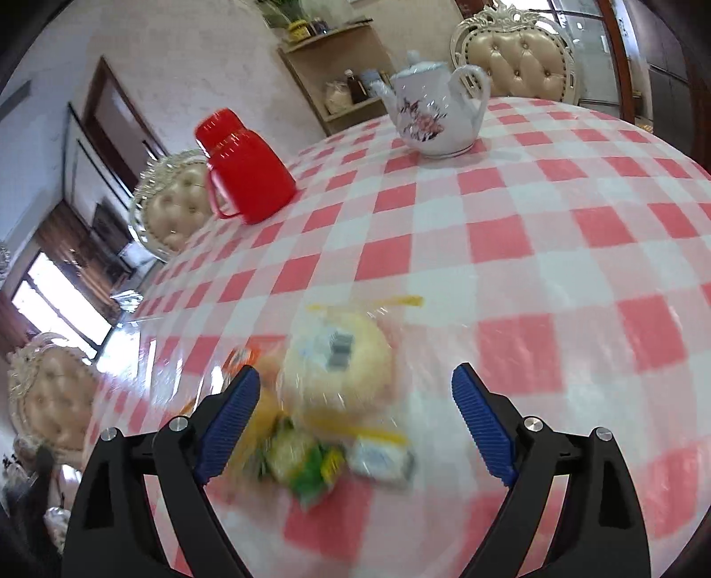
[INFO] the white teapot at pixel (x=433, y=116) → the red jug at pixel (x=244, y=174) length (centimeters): 33.0
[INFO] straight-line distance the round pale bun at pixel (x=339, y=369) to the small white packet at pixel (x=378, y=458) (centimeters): 5.6
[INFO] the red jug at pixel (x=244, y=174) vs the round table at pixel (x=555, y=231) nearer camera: round table
